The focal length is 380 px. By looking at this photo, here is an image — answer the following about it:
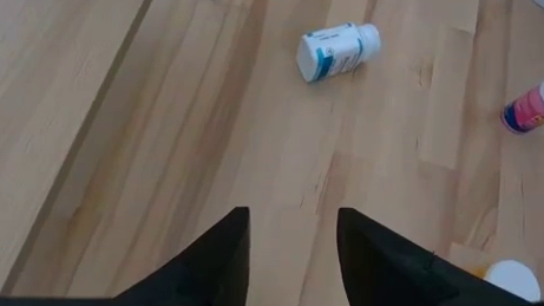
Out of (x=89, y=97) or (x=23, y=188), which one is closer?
(x=23, y=188)

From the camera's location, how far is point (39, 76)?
24.8 cm

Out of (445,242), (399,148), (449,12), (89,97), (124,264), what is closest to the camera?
(89,97)

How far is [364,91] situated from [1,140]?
0.349m

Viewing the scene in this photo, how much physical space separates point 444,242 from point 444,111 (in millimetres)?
150

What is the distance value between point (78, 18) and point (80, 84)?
5.3 cm

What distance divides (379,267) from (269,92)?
36.2 centimetres

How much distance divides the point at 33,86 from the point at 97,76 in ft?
0.133

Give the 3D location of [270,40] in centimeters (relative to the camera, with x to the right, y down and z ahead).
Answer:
(-0.2, -13.1, 45.1)

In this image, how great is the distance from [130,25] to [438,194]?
337mm

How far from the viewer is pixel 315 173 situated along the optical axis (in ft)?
1.318

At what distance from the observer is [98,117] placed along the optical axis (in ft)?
1.301

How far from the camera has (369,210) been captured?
1.291ft

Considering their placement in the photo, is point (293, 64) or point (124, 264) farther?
point (293, 64)

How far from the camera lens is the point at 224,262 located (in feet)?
0.231

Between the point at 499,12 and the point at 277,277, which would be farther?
the point at 499,12

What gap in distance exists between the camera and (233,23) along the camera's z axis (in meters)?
0.454

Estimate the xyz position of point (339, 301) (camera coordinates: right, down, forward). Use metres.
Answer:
(0.064, 0.141, 0.360)

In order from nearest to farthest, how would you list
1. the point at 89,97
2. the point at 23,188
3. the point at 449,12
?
the point at 23,188 < the point at 89,97 < the point at 449,12

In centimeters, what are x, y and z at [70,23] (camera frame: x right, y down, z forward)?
(-14.1, -9.0, 26.4)

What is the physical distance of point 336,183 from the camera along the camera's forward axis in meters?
0.400

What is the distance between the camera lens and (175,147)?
0.395 meters

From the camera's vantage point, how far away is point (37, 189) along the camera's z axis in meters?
0.224
